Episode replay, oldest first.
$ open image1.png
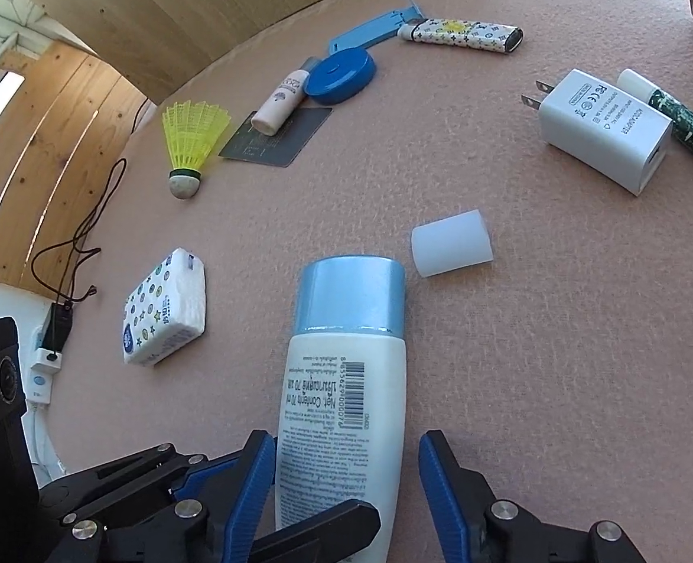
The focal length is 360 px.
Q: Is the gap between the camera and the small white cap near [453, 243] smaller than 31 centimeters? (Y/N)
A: Y
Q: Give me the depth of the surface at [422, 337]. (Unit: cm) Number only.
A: 13.4
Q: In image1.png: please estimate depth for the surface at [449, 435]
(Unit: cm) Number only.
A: 11.5
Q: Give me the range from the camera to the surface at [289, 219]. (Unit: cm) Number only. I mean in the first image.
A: 20.1
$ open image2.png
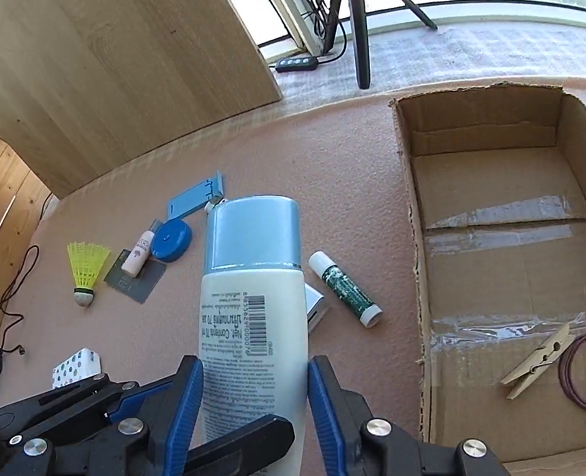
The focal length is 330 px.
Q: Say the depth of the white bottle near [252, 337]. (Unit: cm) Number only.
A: 11.1
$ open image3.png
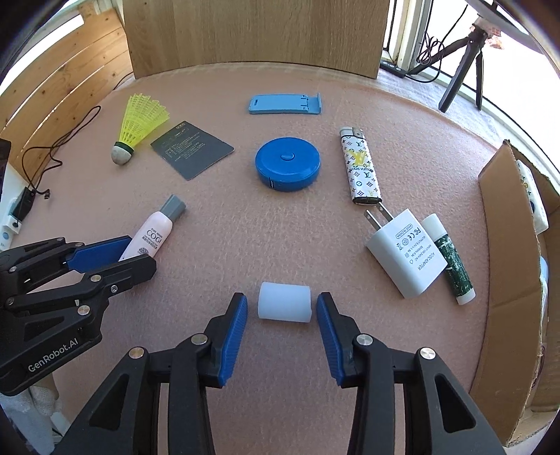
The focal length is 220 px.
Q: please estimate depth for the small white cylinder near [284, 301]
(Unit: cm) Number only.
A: 11.6
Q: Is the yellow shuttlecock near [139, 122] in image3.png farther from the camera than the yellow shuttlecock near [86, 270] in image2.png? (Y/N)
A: N
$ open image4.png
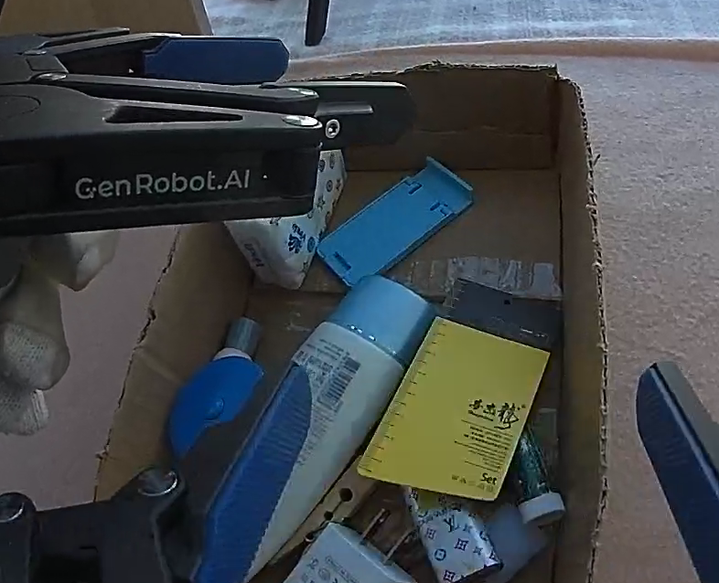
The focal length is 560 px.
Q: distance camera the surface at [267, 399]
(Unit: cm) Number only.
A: 10.4
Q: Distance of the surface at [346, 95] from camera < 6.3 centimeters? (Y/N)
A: N
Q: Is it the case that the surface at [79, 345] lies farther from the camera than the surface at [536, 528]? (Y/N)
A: Y
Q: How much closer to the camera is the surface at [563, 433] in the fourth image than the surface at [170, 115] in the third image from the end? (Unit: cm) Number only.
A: 24.4
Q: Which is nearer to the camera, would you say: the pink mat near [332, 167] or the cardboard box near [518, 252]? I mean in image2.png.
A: cardboard box
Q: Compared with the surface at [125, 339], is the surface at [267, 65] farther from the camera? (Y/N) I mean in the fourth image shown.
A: N
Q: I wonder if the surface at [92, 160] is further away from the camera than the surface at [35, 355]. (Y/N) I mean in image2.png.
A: Y
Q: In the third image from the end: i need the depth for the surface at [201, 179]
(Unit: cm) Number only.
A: 39.2
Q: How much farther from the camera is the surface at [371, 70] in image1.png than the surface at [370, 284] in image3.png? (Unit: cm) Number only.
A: 7.9
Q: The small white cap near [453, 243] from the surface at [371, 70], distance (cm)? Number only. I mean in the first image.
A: 14.8
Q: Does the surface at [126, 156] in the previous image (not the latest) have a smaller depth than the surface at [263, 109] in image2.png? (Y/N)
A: Y
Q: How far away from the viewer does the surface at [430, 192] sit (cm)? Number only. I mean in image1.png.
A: 15.5
